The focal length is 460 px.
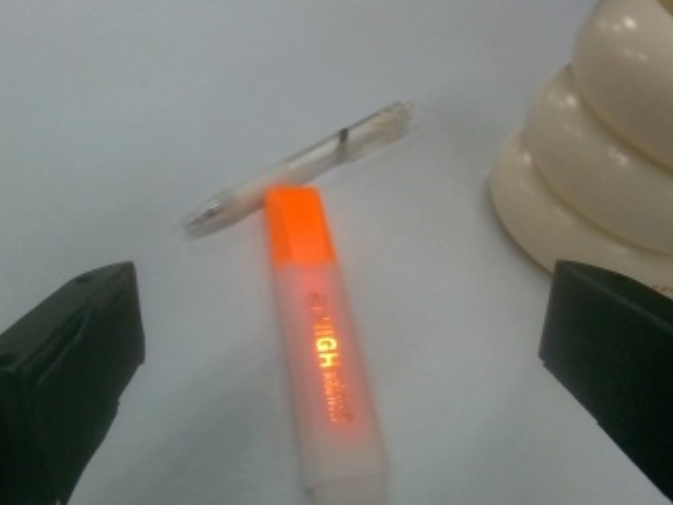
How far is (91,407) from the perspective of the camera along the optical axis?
71 millimetres

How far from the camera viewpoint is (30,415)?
2.21 inches

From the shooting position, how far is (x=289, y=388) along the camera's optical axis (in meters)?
0.16

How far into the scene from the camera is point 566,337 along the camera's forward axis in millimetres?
92

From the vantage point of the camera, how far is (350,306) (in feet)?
0.60

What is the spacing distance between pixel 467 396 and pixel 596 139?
0.10 metres

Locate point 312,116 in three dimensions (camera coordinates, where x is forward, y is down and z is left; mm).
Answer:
(246, -73, 14)

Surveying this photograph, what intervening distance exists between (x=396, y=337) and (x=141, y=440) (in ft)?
0.32

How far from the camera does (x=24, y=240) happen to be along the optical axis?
0.16 meters

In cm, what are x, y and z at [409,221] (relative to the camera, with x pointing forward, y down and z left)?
(21.6, -1.4, -3.3)

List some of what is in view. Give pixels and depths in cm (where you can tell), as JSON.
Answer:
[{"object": "clear pen", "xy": [303, 165]}, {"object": "orange highlighter", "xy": [320, 348], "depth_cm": 15.5}, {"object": "holder", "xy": [627, 158], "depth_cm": 17.0}]

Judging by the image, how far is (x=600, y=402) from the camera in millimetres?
83

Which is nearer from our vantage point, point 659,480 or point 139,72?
point 659,480

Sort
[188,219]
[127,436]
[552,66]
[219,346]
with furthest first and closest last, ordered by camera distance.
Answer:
[552,66] > [188,219] > [219,346] > [127,436]

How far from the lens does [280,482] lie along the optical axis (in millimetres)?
139

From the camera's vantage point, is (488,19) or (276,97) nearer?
(276,97)

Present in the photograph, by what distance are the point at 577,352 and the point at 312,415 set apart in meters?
0.09

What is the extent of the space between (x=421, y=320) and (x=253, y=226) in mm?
79
